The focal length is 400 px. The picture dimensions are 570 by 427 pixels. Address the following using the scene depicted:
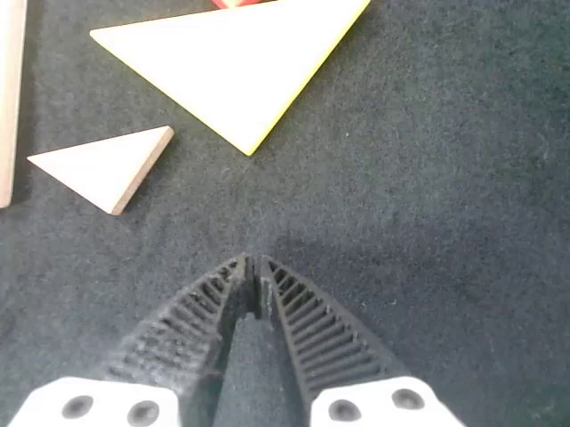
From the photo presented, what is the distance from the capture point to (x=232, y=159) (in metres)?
0.137

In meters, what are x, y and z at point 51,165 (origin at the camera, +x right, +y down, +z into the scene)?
(-0.074, -0.014, 0.132)

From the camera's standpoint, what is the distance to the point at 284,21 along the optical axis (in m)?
0.138

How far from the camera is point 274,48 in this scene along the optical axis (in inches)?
5.41

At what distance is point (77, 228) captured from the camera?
0.138 m

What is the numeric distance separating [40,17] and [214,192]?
0.090 metres

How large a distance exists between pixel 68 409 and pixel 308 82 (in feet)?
0.370

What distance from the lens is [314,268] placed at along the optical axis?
5.24 inches

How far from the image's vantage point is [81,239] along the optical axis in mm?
138

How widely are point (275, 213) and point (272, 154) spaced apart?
2.0 centimetres

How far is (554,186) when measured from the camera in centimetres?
13.1

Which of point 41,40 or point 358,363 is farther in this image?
point 41,40

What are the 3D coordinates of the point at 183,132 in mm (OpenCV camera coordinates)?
(-33, -26, 139)

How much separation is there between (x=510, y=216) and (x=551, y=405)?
0.060 meters

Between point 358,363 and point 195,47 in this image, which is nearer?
point 358,363

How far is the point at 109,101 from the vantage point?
0.462 feet

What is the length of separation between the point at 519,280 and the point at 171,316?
10.7 centimetres

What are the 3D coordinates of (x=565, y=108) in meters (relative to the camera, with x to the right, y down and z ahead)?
(0.093, -0.033, 0.132)

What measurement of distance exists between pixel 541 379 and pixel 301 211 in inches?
3.61

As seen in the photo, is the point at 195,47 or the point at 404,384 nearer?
the point at 404,384

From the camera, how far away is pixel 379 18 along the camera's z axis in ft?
0.451
